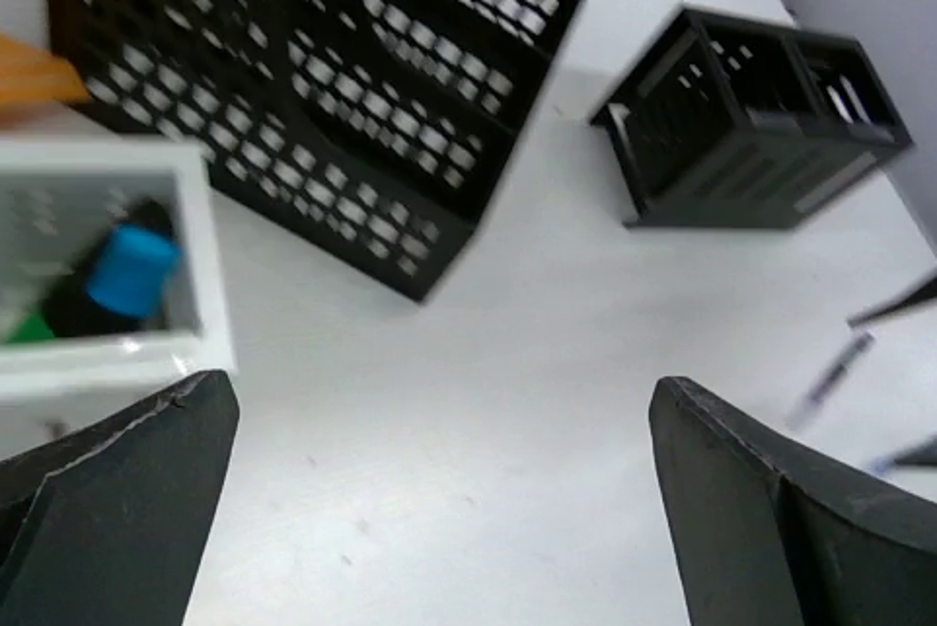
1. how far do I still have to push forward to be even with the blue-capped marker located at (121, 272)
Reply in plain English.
Ignoring sideways offset, the blue-capped marker located at (121, 272) is ahead of the fingertips along the gripper's axis by 10.8 cm.
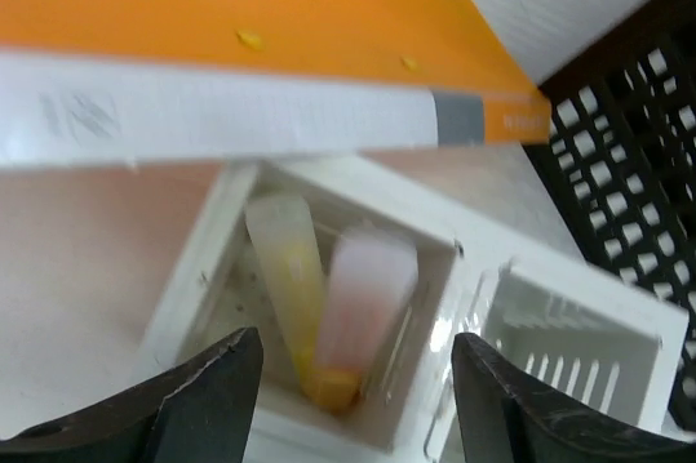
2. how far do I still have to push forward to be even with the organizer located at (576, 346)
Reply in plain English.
Ignoring sideways offset, the organizer located at (576, 346) is ahead of the fingertips along the gripper's axis by 5.0 cm.
